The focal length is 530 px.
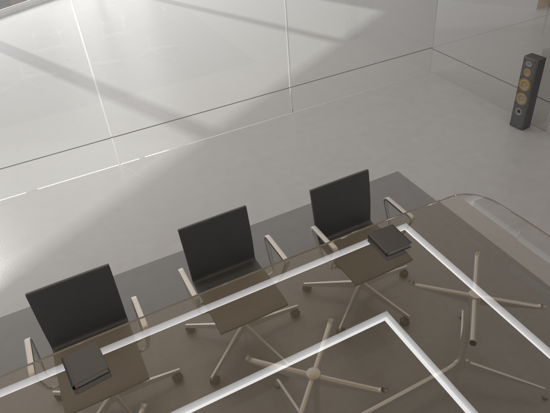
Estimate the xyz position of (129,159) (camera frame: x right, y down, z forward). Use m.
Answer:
(-1.40, -0.45, 5.14)

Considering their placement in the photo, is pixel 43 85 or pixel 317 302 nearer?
pixel 317 302

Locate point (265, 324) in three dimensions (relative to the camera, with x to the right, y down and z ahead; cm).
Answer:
(-4, 56, 250)

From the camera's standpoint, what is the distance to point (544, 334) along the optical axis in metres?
2.33

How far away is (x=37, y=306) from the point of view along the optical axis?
271 cm

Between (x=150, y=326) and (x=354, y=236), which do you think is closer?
(x=150, y=326)

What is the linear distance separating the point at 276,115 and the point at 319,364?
12.2ft

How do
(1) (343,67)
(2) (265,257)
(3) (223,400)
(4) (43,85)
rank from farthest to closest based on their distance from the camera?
(1) (343,67), (4) (43,85), (2) (265,257), (3) (223,400)

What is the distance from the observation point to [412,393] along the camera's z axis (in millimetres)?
2154

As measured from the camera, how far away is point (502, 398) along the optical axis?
210 centimetres

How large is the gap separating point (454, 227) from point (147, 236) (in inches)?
94.4

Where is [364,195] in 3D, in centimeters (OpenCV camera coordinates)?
(57, -7, 337)

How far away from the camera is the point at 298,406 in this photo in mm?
2150

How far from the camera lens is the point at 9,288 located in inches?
152

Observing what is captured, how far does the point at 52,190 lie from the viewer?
4.86 m

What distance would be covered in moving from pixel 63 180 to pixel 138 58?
133 centimetres

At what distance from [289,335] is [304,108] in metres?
3.71

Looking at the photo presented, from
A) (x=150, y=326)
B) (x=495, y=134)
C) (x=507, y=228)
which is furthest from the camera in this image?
(x=495, y=134)

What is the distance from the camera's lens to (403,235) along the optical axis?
113 inches

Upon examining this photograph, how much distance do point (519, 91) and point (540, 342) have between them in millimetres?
3305

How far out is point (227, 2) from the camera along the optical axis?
4.75 metres

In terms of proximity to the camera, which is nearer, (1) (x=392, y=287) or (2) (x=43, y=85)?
(1) (x=392, y=287)

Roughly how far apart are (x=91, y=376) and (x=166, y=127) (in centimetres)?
320
